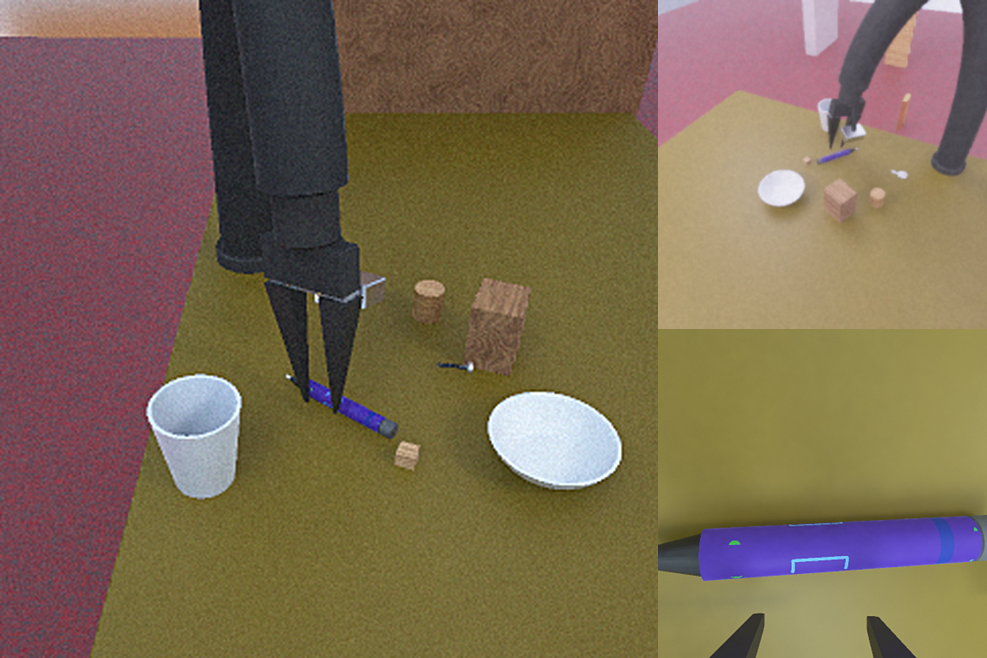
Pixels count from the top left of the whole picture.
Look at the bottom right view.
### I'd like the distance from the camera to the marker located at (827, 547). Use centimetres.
9.3cm

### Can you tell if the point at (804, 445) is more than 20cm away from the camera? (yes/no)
no

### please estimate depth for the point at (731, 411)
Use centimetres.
9.4cm

